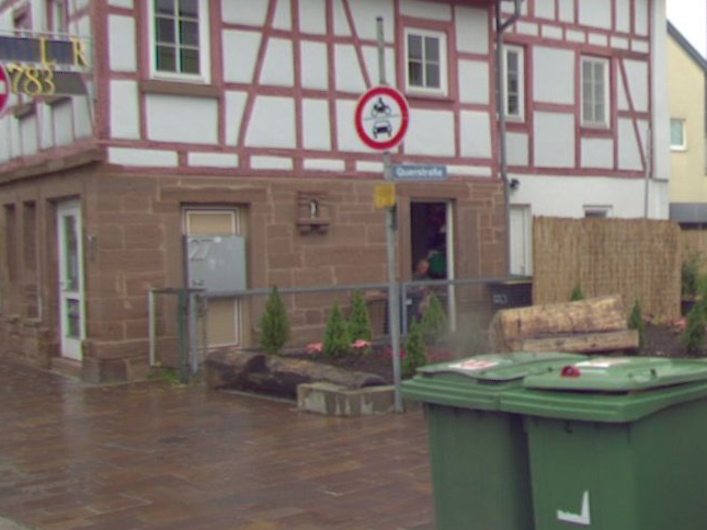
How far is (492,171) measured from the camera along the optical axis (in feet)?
58.0

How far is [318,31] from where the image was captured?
16.0 metres

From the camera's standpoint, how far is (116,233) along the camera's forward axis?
14570 mm

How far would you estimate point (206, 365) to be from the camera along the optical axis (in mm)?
13302

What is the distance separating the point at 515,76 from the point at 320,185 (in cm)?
537

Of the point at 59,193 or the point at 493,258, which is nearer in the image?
the point at 59,193

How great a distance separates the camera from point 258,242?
15526mm

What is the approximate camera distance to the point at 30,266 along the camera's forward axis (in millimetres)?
18124

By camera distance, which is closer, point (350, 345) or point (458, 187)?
point (350, 345)

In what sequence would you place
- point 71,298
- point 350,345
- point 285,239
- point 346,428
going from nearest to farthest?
point 346,428 → point 350,345 → point 285,239 → point 71,298

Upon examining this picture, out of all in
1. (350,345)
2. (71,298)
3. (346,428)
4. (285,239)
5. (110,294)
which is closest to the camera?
(346,428)

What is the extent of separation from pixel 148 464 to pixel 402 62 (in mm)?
6699

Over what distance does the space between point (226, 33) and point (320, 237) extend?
297cm

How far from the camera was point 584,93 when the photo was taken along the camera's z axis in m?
20.4

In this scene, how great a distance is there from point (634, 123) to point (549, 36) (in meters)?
2.67

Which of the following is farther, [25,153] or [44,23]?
[25,153]

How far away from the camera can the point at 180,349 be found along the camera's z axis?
13631mm

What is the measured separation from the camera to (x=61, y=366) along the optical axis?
1590cm

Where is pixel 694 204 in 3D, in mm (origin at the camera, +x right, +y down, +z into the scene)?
(12190, -2153, 37939)

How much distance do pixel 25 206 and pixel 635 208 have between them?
1089cm

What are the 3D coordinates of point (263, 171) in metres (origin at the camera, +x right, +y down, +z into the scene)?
(-1.16, -1.26, 15.59)

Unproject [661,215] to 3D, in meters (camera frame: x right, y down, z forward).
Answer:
(6.24, -1.00, 21.54)

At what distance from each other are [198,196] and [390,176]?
3014mm
